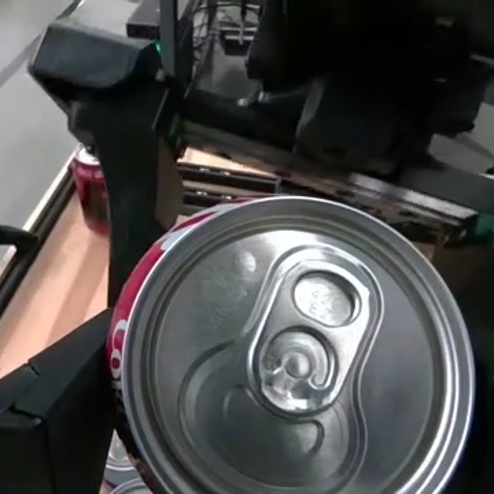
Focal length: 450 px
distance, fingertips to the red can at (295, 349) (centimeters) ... 3.5
